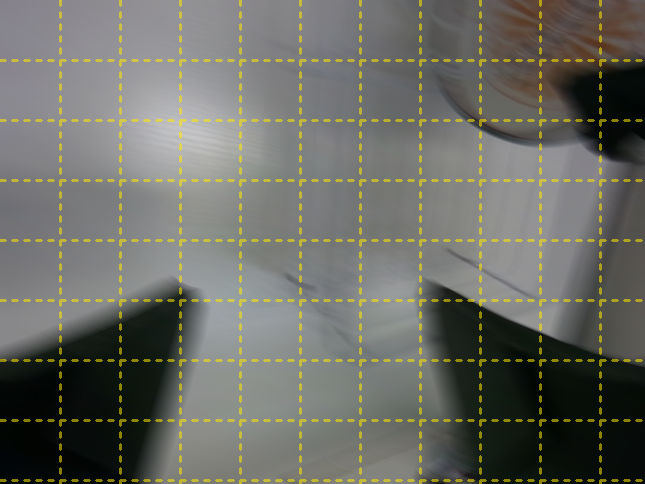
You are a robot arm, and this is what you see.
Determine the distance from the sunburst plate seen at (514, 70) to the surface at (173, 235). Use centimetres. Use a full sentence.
The estimated distance from the surface at (173, 235) to the sunburst plate seen at (514, 70) is 33.6 cm.

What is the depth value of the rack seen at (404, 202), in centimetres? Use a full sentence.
The rack seen at (404, 202) has a depth from the camera of 43.1 cm.

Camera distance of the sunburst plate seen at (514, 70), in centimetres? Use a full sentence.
The depth of the sunburst plate seen at (514, 70) is 36.3 cm.

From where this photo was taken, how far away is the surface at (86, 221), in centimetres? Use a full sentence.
Along the camera's viewing axis, the surface at (86, 221) is 27.0 cm out.

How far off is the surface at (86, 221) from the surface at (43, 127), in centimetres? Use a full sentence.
The vector from the surface at (43, 127) to the surface at (86, 221) has a length of 6.4 cm.

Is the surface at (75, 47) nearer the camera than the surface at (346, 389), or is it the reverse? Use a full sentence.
From the camera's viewpoint, the closer of the surface at (75, 47) and the surface at (346, 389) is the surface at (75, 47).

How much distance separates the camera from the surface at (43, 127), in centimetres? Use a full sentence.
The surface at (43, 127) has a depth from the camera of 24.3 cm.

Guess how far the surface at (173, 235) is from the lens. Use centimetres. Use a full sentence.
The z-distance from the camera to the surface at (173, 235) is 30.7 cm.

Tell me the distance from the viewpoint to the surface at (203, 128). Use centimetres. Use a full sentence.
The z-distance from the camera to the surface at (203, 128) is 29.7 cm.

